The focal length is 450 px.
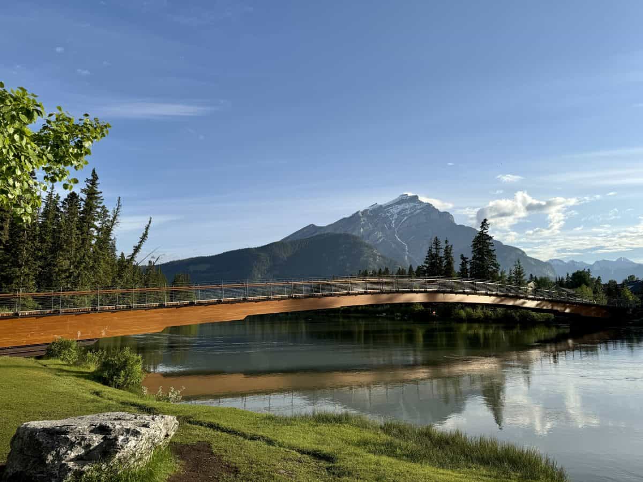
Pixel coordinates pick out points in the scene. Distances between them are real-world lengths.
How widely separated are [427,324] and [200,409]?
6634 cm

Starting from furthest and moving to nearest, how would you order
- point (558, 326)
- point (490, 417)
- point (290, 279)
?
point (558, 326)
point (290, 279)
point (490, 417)

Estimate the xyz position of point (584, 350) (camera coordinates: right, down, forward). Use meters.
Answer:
(26.77, 11.16, 45.53)

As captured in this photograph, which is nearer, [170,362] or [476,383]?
[476,383]

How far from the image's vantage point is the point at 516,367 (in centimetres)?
3538

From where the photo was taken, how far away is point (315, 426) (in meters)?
16.0

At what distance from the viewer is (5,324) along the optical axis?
30297mm

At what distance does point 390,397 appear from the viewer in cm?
2502

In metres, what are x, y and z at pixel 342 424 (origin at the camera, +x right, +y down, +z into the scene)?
(0.79, 6.98, 17.02)

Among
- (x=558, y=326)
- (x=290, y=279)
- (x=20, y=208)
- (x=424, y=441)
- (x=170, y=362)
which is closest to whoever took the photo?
(x=20, y=208)

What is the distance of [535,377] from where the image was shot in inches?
1224

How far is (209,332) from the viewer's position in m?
73.2

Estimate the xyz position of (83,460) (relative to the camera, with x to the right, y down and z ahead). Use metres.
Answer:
(-4.29, 3.95, 8.05)

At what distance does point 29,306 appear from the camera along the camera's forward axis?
3303cm

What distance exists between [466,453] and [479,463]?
945mm

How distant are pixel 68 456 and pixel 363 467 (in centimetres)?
627

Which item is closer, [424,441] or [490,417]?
[424,441]

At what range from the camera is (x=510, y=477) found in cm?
1234

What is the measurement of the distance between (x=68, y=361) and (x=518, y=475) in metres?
27.0

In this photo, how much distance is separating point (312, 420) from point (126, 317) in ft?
75.3

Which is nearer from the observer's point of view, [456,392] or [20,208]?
[20,208]

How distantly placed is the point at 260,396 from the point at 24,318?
1851 centimetres

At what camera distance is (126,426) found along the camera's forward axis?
28.1 ft
